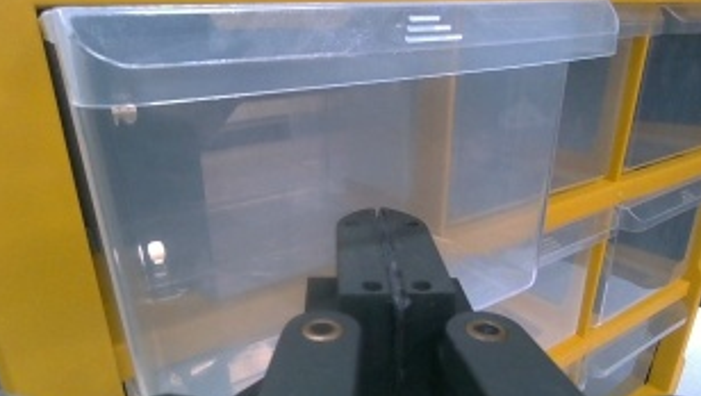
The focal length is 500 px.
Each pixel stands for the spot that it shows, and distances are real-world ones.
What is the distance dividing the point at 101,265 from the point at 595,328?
0.945 ft

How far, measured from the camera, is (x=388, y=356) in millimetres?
85

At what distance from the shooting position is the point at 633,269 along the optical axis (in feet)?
1.007

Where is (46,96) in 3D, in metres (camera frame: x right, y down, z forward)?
(-0.060, -0.020, 0.096)

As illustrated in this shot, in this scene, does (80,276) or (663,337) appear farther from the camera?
(663,337)

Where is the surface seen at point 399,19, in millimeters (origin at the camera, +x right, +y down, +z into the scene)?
(9, -34, 96)

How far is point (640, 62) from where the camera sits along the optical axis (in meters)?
0.236

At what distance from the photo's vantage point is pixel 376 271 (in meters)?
0.091

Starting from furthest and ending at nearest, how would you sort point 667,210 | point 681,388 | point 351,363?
point 681,388 > point 667,210 > point 351,363

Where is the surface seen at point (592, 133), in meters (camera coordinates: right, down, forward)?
(0.114, -0.030, 0.239)

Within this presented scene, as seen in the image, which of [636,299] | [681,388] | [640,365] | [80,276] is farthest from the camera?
[681,388]

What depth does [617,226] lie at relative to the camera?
26.1 cm

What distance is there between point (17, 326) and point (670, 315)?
0.386 m

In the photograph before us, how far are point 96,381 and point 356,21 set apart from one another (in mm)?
104

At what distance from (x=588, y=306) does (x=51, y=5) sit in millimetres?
287

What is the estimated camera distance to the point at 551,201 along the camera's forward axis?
23.0 centimetres

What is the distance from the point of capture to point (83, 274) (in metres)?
0.109

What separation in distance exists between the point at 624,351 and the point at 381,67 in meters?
0.301

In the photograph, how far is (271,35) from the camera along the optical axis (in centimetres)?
8.3

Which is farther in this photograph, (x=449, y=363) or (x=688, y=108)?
(x=688, y=108)

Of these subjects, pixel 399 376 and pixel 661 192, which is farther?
pixel 661 192

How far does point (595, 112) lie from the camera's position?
234 millimetres

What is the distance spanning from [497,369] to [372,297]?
0.99 inches
